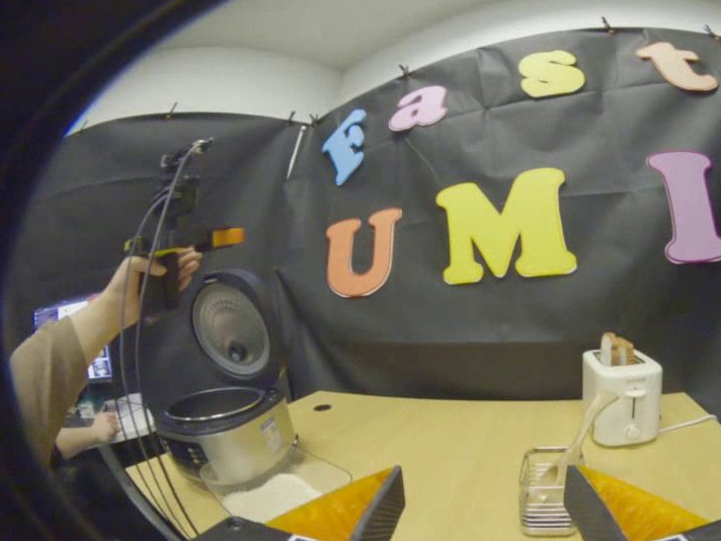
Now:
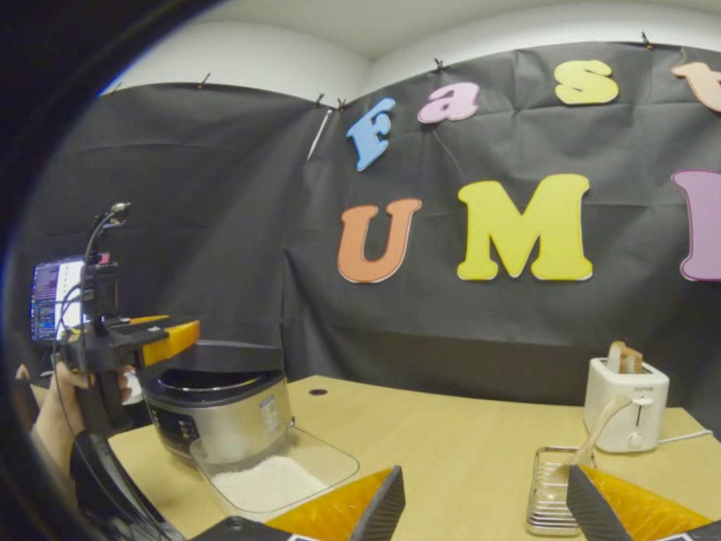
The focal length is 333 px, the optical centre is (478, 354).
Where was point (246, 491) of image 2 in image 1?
[254, 507]
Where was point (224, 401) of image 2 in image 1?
[227, 427]
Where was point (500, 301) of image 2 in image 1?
[489, 302]
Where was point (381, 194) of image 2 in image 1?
[362, 206]
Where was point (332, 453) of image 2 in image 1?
[331, 469]
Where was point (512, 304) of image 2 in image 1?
[501, 304]
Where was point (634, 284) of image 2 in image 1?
[620, 272]
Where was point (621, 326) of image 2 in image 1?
[611, 316]
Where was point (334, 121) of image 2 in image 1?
[309, 137]
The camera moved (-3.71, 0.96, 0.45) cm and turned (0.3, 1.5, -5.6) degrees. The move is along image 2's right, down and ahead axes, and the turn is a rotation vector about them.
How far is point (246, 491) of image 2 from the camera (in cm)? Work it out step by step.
Same point in image 1: (254, 507)
Lens distortion: too large to triangulate
Estimated depth ≈ 35.1 cm
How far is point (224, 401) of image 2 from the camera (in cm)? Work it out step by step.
Same point in image 1: (227, 427)
Lens distortion: too large to triangulate
Estimated depth ≈ 37.9 cm
